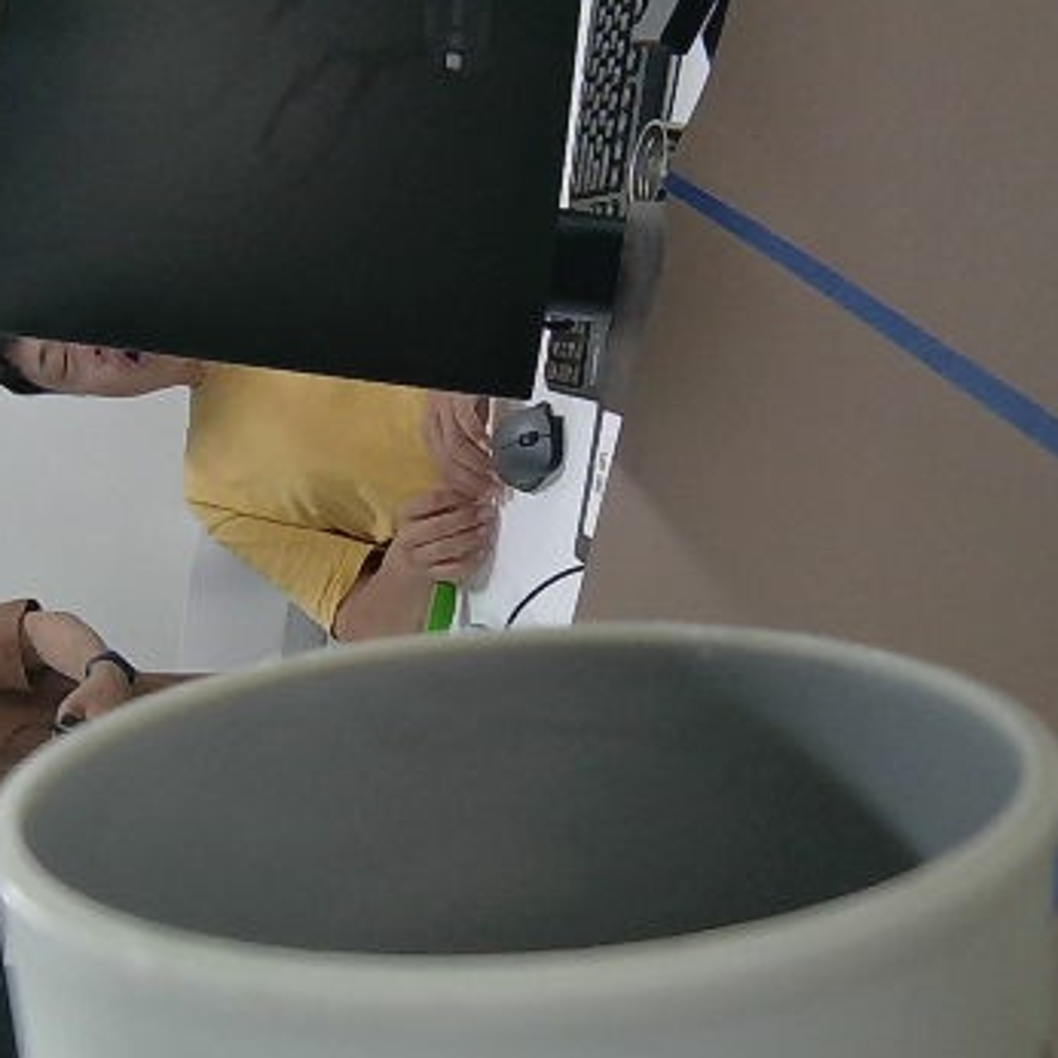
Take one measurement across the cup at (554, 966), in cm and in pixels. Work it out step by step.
True size ≈ 7.2 cm
Edge pixels: (10, 966), (1050, 966)
Apparent size = 1050 - 10 = 1040 px
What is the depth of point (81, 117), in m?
0.729
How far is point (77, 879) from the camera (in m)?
0.127
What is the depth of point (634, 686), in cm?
14.9
